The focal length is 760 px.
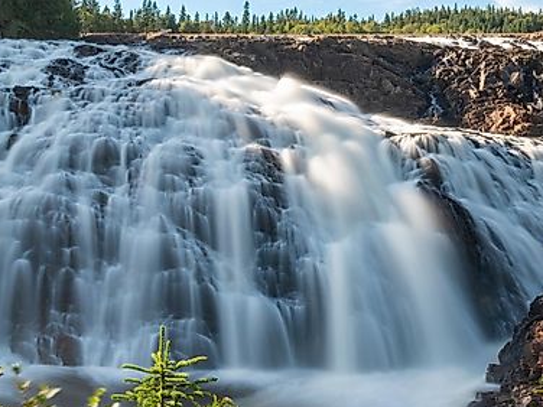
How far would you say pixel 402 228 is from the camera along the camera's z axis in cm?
1620

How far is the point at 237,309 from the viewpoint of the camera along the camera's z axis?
14330mm

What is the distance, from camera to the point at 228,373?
13140 millimetres

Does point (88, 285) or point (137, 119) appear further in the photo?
point (137, 119)

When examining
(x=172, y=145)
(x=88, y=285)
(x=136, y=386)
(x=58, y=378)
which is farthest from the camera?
(x=172, y=145)

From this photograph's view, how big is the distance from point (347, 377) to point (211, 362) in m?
2.40

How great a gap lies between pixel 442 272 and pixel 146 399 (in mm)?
13092

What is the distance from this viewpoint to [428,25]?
71.0m

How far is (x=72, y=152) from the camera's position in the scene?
17.6 m

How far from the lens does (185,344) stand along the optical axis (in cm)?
1358

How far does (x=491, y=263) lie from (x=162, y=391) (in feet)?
45.0

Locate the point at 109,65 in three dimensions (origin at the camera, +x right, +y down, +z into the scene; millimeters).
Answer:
(-5310, -4532, 25271)

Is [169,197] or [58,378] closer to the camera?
[58,378]

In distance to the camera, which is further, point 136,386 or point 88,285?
point 88,285

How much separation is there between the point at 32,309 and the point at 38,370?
1.69 m

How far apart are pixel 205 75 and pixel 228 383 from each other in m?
14.9

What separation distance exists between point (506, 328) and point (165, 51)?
749 inches

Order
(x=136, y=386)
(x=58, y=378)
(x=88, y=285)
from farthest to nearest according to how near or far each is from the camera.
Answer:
(x=88, y=285), (x=58, y=378), (x=136, y=386)

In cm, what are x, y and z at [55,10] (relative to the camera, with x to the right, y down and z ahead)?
(-1149, -1031, 4125)

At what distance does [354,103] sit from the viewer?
29909mm

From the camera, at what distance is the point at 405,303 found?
578 inches

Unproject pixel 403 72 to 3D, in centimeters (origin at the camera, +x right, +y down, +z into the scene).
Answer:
(558, -551, 3183)

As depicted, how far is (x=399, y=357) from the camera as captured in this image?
13774 mm
